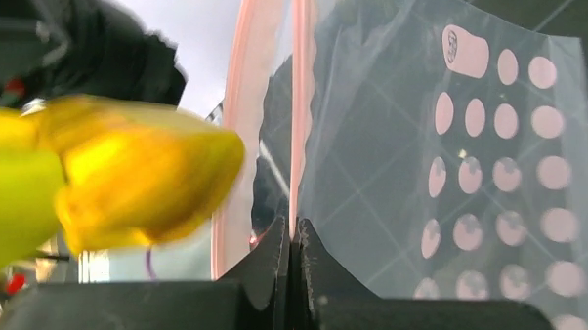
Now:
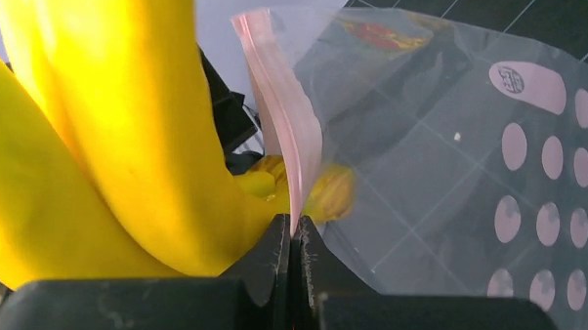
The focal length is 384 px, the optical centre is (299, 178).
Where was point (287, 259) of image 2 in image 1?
on the gripper
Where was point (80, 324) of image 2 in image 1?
on the gripper
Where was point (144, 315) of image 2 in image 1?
on the gripper
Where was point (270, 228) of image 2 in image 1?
on the gripper
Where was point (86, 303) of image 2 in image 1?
on the gripper
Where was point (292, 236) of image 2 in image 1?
on the gripper
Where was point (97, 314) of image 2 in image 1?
on the gripper
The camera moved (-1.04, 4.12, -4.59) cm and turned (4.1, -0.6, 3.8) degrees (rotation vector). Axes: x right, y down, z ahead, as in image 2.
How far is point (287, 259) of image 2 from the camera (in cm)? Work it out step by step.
Same point in image 1: it moves with the camera, so can't triangulate
Depth ≈ 10.0 cm
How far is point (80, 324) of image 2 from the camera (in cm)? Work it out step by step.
Same point in image 1: it moves with the camera, so can't triangulate
Depth ≈ 3.2 cm
